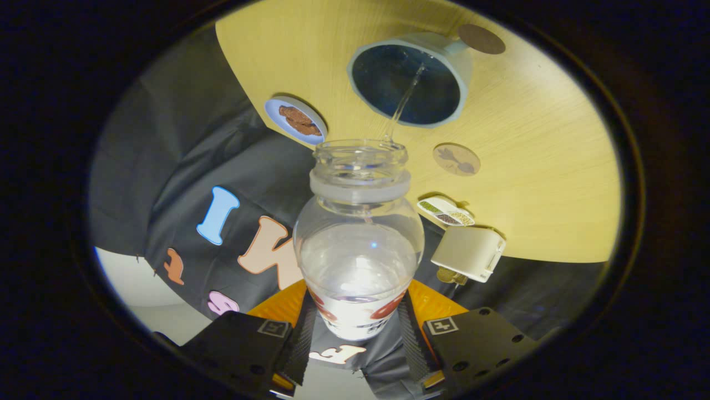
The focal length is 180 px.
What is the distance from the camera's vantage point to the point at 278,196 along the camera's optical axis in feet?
2.336

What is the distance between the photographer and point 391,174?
73 mm

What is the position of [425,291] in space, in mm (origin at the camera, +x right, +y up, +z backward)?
(45, -66, -107)

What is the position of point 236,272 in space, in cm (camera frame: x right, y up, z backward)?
(-59.4, -36.0, -67.0)

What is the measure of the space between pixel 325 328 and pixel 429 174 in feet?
2.925

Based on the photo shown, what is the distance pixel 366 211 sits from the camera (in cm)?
7.5

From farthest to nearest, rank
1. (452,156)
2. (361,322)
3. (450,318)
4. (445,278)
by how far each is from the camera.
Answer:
(445,278)
(452,156)
(361,322)
(450,318)

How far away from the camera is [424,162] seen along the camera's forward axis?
34.3 centimetres

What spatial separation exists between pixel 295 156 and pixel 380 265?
2.473ft

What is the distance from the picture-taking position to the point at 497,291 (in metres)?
0.584

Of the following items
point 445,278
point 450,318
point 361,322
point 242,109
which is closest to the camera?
point 450,318

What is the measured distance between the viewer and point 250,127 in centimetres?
66.7

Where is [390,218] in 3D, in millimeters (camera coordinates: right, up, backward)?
(14, -6, -79)

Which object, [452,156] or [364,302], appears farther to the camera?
[452,156]

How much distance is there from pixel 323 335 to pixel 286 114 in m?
1.063

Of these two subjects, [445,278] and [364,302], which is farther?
[445,278]

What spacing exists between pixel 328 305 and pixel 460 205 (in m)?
0.436

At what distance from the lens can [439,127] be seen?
21.5 centimetres

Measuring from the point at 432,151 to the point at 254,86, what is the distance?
0.475 metres

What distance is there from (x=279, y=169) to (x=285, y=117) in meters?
0.341

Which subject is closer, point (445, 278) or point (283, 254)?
point (445, 278)

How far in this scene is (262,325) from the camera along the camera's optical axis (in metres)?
0.061

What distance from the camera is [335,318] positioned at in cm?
9.7
